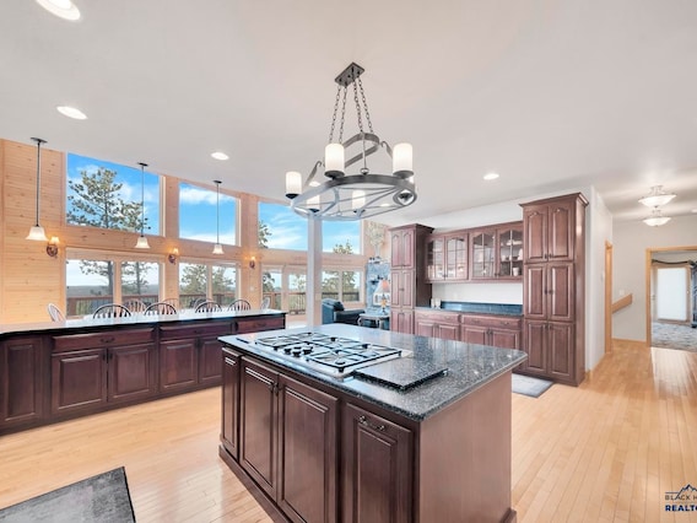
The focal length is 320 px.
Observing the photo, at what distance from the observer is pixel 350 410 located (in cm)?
147

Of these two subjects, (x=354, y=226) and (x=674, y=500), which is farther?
(x=354, y=226)

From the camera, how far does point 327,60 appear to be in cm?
195

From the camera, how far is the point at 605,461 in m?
2.55

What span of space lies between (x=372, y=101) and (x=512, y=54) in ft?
3.00

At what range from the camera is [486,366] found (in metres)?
1.79

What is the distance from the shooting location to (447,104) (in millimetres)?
2453

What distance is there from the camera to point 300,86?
87.3 inches

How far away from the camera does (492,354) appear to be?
2092 mm

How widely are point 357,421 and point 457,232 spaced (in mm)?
4940

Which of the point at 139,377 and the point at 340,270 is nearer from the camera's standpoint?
the point at 139,377

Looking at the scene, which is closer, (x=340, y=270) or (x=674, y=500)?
(x=674, y=500)

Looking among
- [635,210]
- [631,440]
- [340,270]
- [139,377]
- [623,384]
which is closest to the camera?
[631,440]

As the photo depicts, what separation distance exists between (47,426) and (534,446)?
438cm

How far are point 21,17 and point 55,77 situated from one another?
574 millimetres

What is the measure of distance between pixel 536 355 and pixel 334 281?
26.6ft

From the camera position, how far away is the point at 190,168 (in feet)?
12.8

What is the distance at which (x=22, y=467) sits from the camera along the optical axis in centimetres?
235

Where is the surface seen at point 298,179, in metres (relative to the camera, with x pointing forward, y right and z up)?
(2.43, -0.38, 0.61)

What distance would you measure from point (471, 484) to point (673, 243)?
8.19 metres

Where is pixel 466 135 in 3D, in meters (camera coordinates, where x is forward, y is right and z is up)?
(2.99, 1.09, 1.16)

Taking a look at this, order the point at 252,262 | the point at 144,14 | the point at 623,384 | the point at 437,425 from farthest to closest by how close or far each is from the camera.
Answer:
the point at 252,262 > the point at 623,384 > the point at 144,14 > the point at 437,425

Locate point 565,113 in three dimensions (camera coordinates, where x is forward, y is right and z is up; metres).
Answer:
(2.60, 1.72, 1.18)
